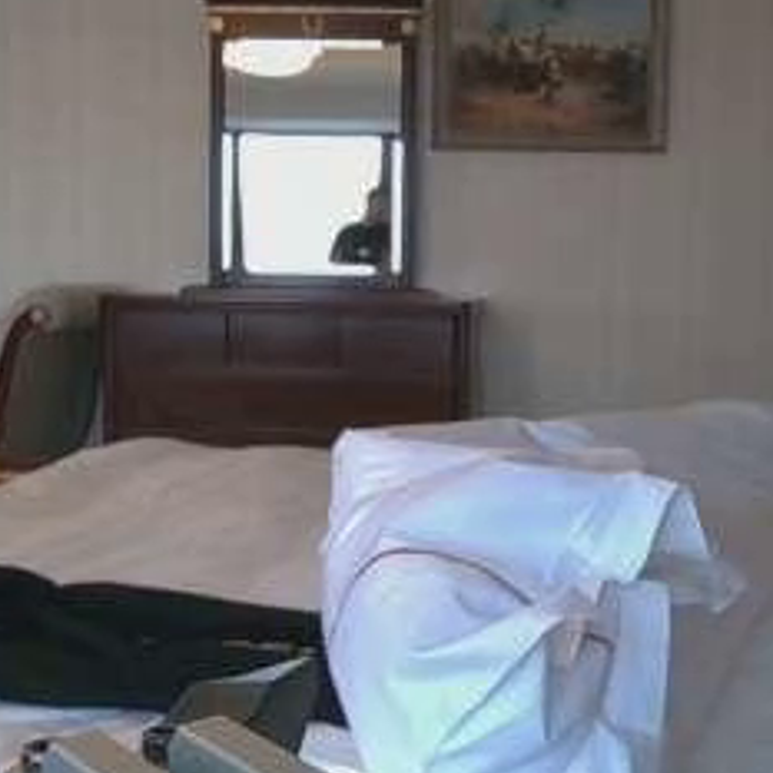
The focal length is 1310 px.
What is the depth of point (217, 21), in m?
4.30
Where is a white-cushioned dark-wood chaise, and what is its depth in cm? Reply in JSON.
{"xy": [4, 386], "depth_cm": 376.9}
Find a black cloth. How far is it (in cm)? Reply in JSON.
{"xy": [21, 635], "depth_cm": 120.6}
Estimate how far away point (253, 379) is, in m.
4.01
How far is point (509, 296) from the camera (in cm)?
442.3
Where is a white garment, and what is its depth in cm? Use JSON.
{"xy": [559, 532], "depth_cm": 99.5}
